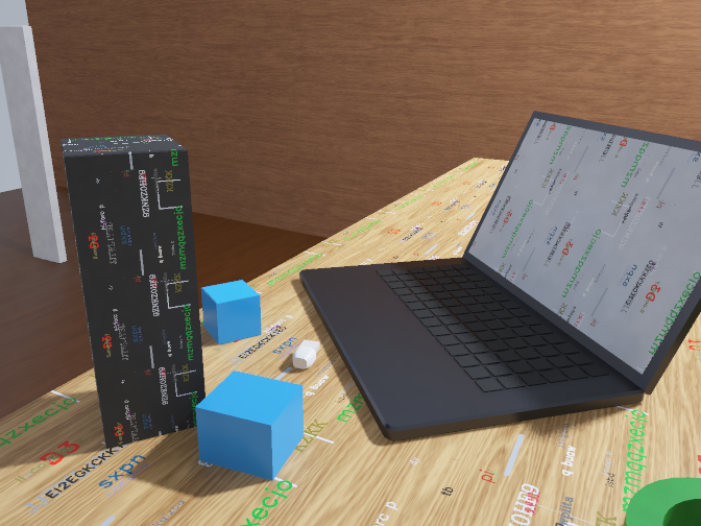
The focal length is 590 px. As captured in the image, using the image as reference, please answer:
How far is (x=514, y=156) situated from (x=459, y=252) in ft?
0.50

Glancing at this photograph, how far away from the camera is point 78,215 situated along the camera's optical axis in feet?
1.12

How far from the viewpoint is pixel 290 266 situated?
73.1 cm

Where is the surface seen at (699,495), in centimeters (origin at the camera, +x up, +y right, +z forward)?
(-13.0, 19.6, 33.5)

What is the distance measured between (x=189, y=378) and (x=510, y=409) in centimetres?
23.0

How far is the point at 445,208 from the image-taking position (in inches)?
39.92

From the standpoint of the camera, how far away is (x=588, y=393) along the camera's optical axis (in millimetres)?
452

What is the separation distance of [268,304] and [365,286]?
0.350ft

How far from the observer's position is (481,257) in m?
0.70

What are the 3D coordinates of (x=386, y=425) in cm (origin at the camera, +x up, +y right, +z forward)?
(-11.2, 2.5, 41.0)

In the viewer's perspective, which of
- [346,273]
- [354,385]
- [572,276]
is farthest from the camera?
[346,273]

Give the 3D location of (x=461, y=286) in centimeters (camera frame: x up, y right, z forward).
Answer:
(-2.6, 12.1, 64.8)

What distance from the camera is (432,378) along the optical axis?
46.8 cm

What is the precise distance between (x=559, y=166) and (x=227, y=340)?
0.39m

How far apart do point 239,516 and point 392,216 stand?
0.67 meters

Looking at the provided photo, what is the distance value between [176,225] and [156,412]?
0.435 ft

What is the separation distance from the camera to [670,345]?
1.480 feet

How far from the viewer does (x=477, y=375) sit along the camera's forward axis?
0.47 m

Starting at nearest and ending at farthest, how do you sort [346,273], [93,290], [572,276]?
[93,290]
[572,276]
[346,273]

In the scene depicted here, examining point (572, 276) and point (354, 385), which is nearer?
point (354, 385)

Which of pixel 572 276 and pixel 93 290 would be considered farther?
pixel 572 276

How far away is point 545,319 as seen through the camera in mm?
575
